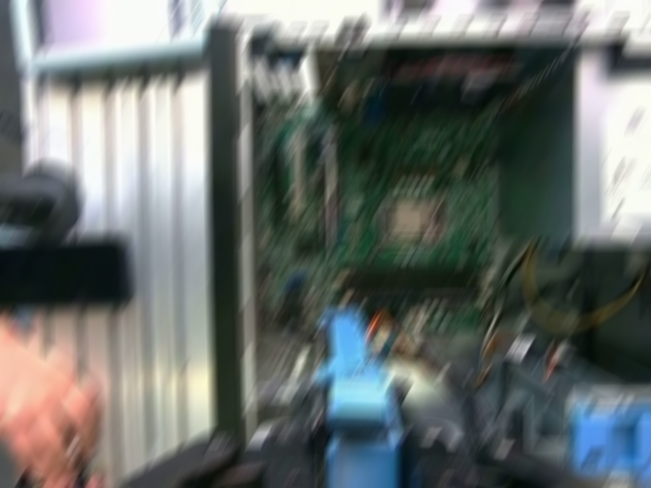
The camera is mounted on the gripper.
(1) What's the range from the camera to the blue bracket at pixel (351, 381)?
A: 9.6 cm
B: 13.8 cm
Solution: B
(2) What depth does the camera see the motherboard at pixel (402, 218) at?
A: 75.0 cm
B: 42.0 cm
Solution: B
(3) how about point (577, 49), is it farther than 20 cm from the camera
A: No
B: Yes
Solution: B
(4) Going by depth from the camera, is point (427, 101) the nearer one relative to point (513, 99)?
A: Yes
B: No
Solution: A
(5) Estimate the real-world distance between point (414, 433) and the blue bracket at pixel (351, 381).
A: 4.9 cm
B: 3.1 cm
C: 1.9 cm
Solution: B
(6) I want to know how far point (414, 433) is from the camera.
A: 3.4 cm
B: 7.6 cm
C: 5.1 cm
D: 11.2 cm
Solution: D
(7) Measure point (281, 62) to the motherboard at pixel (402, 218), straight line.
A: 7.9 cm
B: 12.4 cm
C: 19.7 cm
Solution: C
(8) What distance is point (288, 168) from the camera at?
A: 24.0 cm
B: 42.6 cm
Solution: B
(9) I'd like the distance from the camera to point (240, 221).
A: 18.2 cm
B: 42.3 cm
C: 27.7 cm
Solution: C
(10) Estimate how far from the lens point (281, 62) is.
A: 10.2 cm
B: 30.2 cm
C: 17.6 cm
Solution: B
